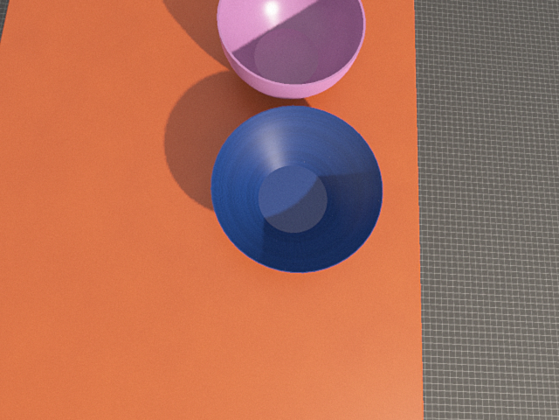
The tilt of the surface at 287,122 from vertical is 40°.
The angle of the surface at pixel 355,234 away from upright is 39°.
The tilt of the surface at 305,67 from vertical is 90°.
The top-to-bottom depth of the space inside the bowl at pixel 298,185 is 2.1 inches.
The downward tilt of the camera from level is 77°.
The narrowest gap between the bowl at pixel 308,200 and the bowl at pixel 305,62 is 0.5 inches.
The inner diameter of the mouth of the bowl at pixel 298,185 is 6.9 inches.
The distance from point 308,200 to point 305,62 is 6.9 inches.
